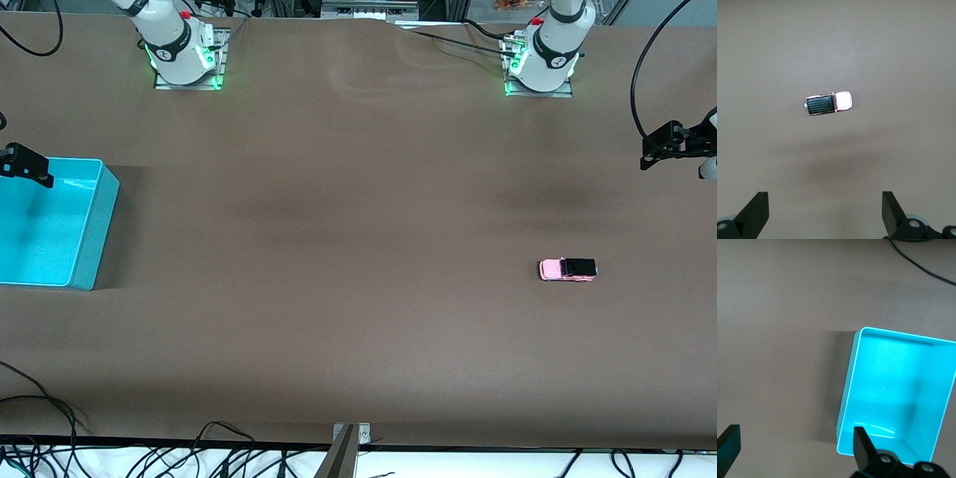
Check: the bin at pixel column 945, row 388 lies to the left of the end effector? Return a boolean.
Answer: false
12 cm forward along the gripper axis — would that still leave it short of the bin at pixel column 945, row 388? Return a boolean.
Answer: true
